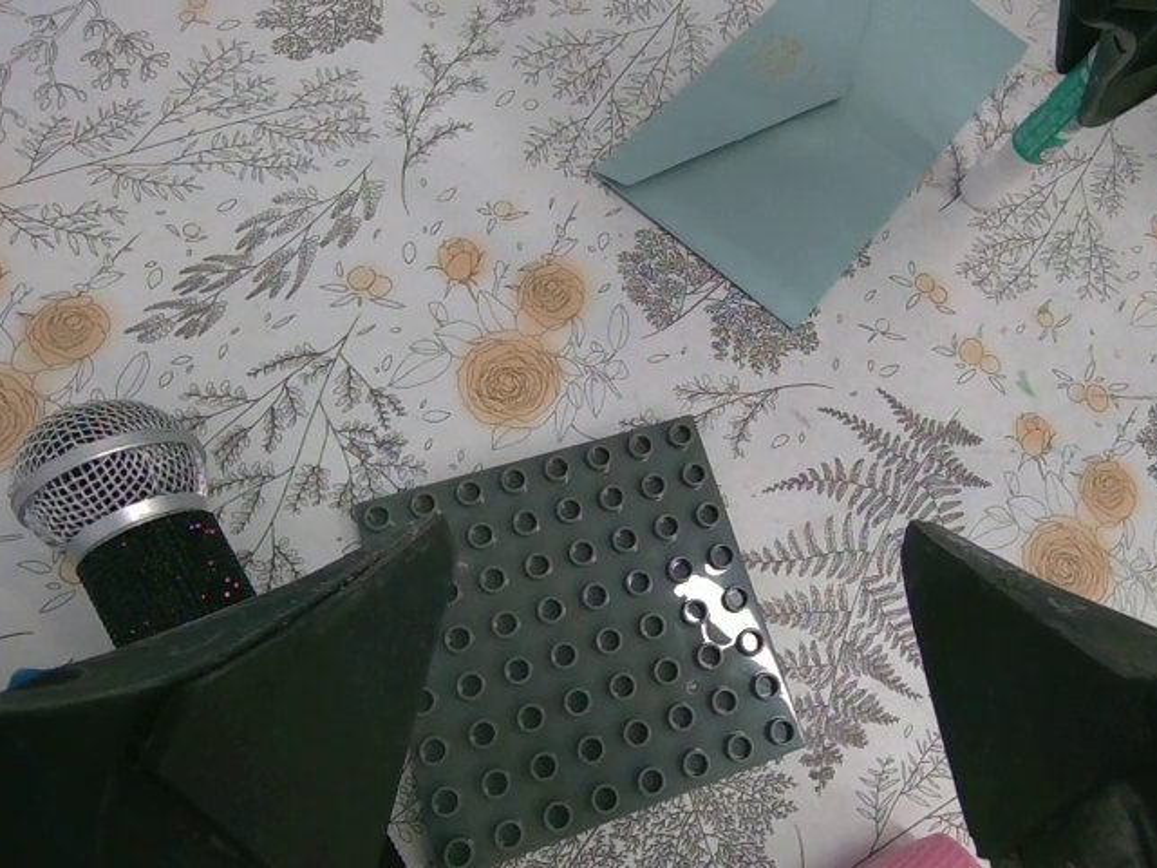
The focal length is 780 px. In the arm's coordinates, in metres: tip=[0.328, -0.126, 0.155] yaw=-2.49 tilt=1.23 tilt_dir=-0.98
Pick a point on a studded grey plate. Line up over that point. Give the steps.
Studded grey plate: at (606, 700)
Going straight down, the gripper lands at: (620, 623)
Offset right in the image ≈ -0.004 m
Offset up in the image ≈ -0.026 m
Image right, in the arm's axes = (cos(yaw), sin(yaw)) = (cos(-2.49), sin(-2.49)) = (-0.795, -0.606)
Image up, in the arm's axes = (-sin(yaw), cos(yaw)) = (0.606, -0.795)
Move = offset right * image right + offset up * image up = -0.004 * (-0.795, -0.606) + (-0.026) * (0.606, -0.795) = (-0.013, 0.023) m
Goal = tip + move = (0.328, -0.126) + (-0.013, 0.023) = (0.315, -0.103) m
Length of the move = sqrt((-0.013)^2 + 0.023^2) = 0.026 m
Lined up before moving (within 0.02 m)? 0.026 >= 0.02, so no
